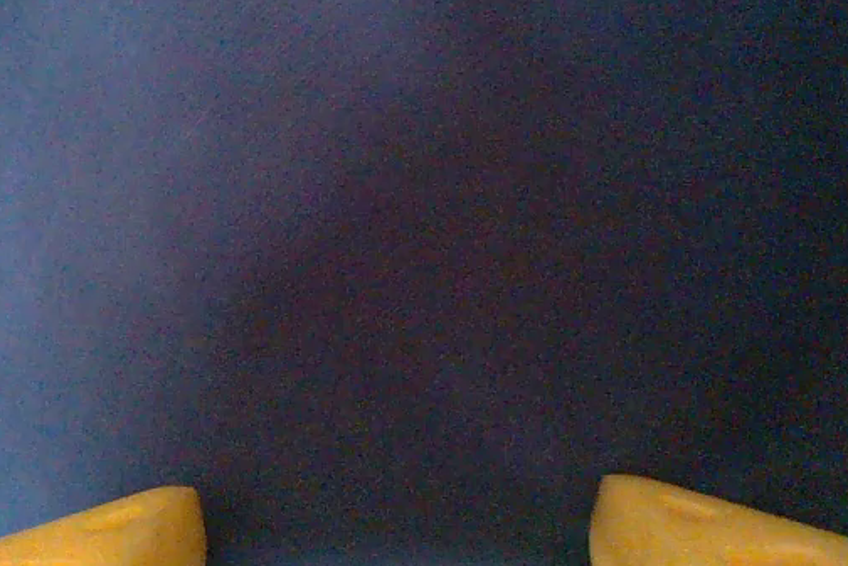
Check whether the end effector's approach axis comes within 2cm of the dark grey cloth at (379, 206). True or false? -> false
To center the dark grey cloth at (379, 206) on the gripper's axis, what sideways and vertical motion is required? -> left by 0.2cm, up by 3.9cm
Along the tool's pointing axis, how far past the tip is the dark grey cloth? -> 2.0cm
